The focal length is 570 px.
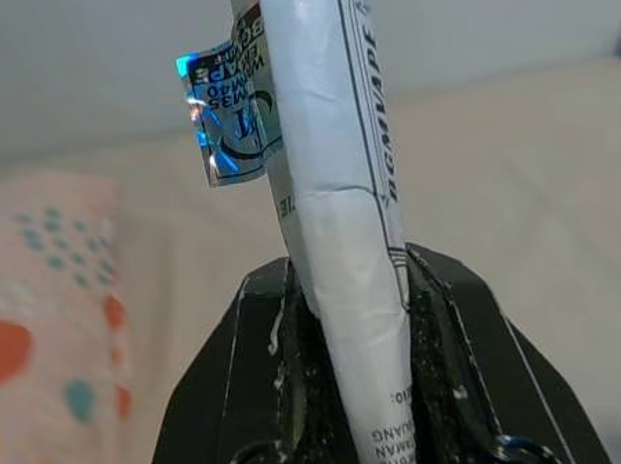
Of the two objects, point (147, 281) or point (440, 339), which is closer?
point (440, 339)

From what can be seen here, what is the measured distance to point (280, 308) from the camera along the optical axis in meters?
0.072

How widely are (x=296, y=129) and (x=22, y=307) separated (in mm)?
379

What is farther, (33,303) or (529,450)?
(33,303)

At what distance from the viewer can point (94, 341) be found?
1.358ft

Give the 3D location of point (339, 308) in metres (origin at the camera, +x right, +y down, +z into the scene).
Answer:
(0.003, 0.009, 0.065)

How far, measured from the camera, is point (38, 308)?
39.0 centimetres

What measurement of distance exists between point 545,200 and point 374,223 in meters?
0.661

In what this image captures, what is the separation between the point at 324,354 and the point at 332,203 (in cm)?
1.8

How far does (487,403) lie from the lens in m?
0.061

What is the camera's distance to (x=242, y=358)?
0.218 ft

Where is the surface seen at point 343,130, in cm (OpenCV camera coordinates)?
(0.4, -1.2, 6.5)

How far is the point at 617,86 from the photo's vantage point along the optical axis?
2.877 ft

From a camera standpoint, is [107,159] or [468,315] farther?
[107,159]

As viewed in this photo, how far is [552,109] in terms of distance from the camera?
0.837m

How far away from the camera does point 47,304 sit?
400 millimetres

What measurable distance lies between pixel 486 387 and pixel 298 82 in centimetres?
3.9

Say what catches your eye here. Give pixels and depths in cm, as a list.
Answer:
- printed white wrapper [322, 118]: 6.5 cm
